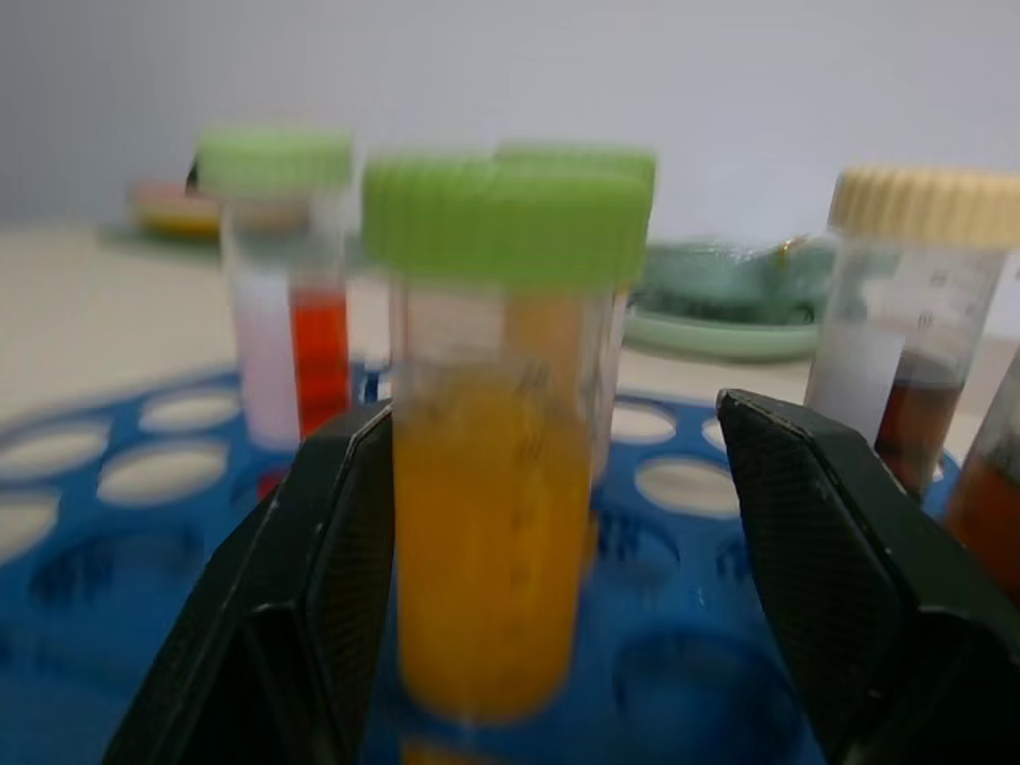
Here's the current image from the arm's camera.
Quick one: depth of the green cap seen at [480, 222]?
Its depth is about 6.6 cm.
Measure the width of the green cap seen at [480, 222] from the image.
roughly 1.3 cm
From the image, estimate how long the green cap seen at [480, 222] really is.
3.2 cm.
